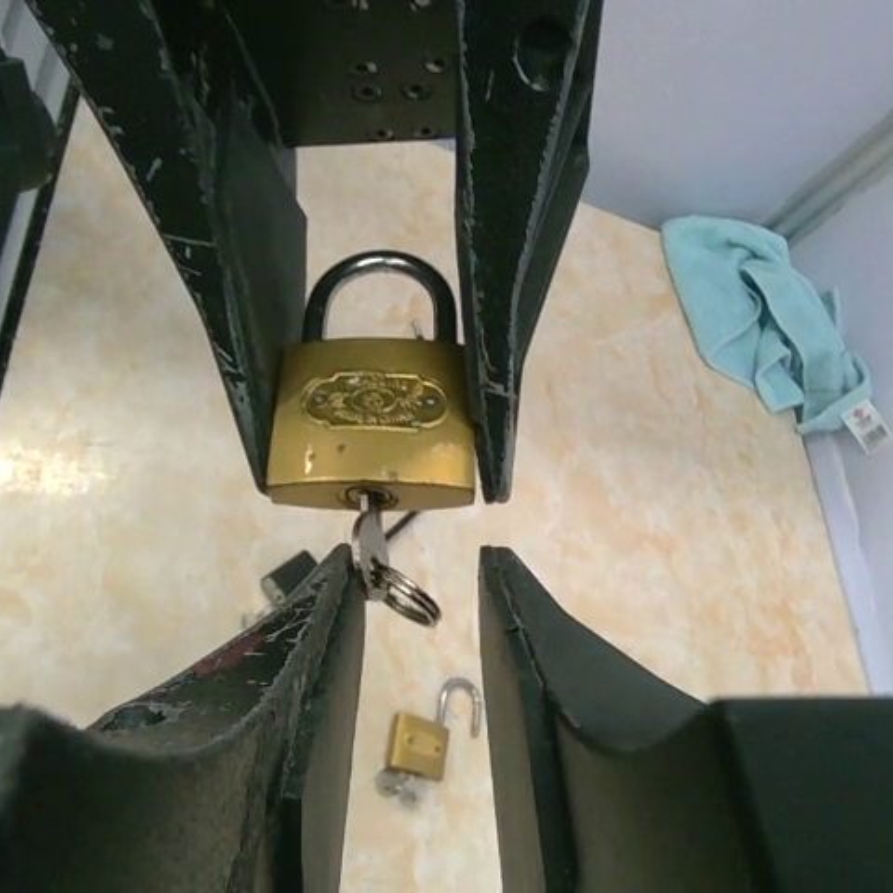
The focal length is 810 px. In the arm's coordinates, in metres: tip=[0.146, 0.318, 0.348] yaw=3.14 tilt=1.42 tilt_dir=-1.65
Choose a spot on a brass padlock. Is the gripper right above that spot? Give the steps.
Brass padlock: pixel (373, 432)
Spot straight below the gripper: (110, 788)
Error right in the image ~ -0.017 m, after correcting for the viewing angle (in raw pixels, the point is right of the landing spot)
Error up in the image ~ 0.016 m
Image right, in the arm's axes = (cos(yaw), sin(yaw)) = (cos(3.14), sin(3.14)) = (-1.000, 0.002)
Image up, in the arm's axes = (-sin(yaw), cos(yaw)) = (-0.002, -1.000)
Move = error right * image right + error up * image up = -0.017 * (-1.000, 0.002) + 0.016 * (-0.002, -1.000) = (0.017, -0.016) m
Goal = tip + move = (0.146, 0.318) + (0.017, -0.016) = (0.163, 0.302) m
Length of the move = sqrt(0.017**2 + (-0.016)**2) = 0.023 m
Lined up (within 0.02 m)? 0.023 >= 0.02, so no
